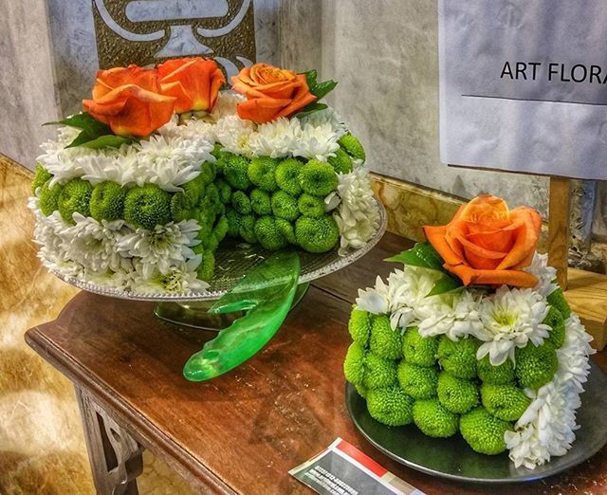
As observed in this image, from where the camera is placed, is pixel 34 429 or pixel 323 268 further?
pixel 34 429

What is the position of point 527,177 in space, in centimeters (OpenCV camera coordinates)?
(28, -9, 86)

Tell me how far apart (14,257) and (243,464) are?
33.6 inches

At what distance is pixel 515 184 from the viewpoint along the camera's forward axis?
87cm

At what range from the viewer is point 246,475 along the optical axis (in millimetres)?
571

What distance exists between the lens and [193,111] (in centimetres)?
86

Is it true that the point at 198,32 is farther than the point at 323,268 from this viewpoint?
Yes

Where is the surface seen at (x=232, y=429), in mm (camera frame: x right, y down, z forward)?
(-64, 164, 630)

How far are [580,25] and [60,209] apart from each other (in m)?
0.53

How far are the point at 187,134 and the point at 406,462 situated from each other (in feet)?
1.40

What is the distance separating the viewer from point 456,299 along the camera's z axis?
542 mm

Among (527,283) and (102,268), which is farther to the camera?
(102,268)

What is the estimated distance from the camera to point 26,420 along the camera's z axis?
4.75 feet

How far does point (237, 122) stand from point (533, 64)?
0.34 m

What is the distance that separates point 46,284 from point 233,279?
57 cm

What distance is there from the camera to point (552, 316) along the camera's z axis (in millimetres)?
545

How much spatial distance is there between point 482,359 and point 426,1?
54 cm

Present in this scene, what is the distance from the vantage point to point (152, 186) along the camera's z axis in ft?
2.29

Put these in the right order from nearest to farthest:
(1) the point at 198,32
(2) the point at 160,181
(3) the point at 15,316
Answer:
(2) the point at 160,181, (1) the point at 198,32, (3) the point at 15,316

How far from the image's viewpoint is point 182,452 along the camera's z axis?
0.60 metres

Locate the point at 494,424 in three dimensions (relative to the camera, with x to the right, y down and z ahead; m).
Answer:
(0.15, 0.14, 0.54)

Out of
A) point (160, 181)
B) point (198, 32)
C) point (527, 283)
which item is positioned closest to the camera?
point (527, 283)

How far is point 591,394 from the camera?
2.03 feet
